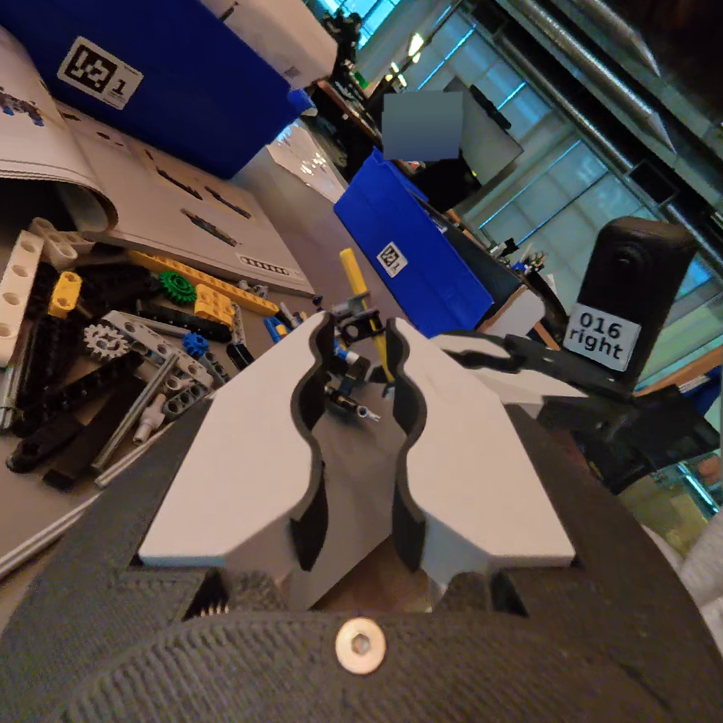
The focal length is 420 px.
Q1. For my depth test, please say which of the yellow axle located at [357, 279] and the grey rod located at [30, 547] is the farther object.
A1. The yellow axle

Q2. For this image, determine the depth of the small black connector located at [354, 330].
A2. ~15.3 centimeters

Q3. Point [480, 306] and point [193, 450]: which is further from the camera?
A3. Point [480, 306]

